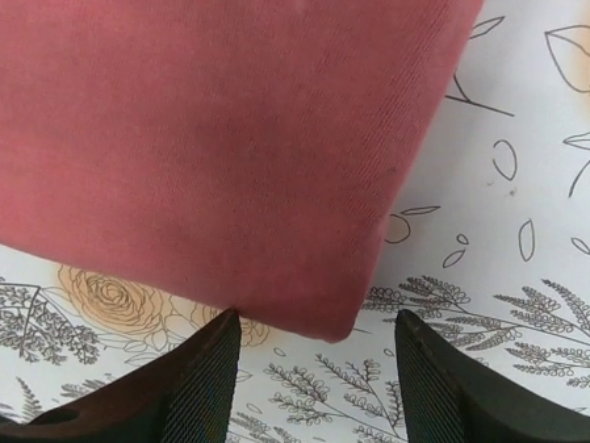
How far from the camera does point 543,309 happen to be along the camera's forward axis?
142 mm

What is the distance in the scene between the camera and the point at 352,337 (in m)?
0.17

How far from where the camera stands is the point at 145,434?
69 millimetres

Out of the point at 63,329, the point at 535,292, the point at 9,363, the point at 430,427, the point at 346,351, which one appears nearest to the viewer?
the point at 430,427

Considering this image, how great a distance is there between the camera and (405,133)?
0.12 m

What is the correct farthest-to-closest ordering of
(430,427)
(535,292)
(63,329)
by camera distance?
1. (63,329)
2. (535,292)
3. (430,427)

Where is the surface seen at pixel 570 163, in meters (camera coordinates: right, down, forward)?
(0.064, -0.014, 0.118)

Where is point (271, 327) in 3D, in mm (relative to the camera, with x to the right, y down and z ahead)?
(-8, 35, 170)

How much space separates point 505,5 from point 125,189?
0.10 meters

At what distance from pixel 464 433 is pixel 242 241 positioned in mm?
83

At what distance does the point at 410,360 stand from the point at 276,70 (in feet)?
0.24

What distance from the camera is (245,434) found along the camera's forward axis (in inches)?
8.21

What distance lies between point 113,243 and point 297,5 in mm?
85

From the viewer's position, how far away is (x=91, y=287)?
0.580ft

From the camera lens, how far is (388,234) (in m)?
0.14

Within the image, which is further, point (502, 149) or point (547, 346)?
point (547, 346)

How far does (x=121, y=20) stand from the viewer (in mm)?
114

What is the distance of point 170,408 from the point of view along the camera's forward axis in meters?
0.08

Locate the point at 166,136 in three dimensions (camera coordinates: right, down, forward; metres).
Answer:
(-0.031, -0.020, 0.127)

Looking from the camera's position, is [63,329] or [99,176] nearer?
[99,176]

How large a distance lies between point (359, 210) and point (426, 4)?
4.9cm

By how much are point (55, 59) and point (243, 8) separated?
0.152 feet

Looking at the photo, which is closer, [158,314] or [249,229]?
[249,229]
